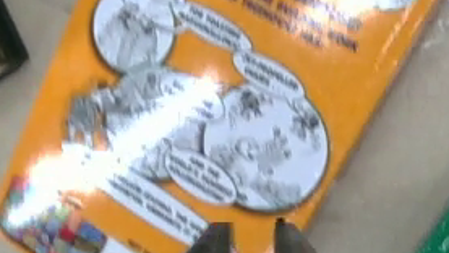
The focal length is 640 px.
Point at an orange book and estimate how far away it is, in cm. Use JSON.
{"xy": [252, 12], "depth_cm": 24.2}
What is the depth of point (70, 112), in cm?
27.3
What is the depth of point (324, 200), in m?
0.260
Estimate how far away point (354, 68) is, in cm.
23.4
